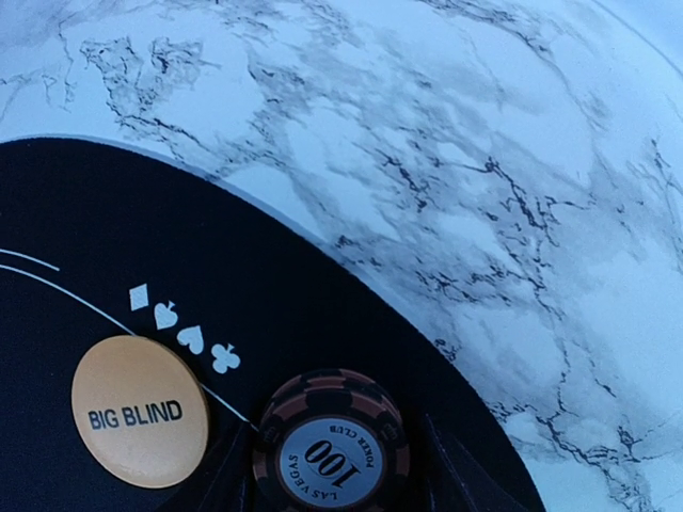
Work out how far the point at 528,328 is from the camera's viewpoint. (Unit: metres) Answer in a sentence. The point at 528,328 has a depth from the camera of 0.102 metres.
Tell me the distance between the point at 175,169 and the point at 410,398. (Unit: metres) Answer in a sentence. In the real scene, the point at 175,169 and the point at 410,398 are separated by 0.099 metres, point to point.
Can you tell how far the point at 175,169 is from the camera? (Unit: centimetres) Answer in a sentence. The camera sees the point at 175,169 at a depth of 10.7 centimetres.
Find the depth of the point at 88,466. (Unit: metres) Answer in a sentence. The point at 88,466 has a depth from the camera of 0.091 metres.
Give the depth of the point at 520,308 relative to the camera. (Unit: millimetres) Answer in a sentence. The depth of the point at 520,308 is 103 millimetres.
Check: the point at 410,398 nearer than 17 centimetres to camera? Yes.
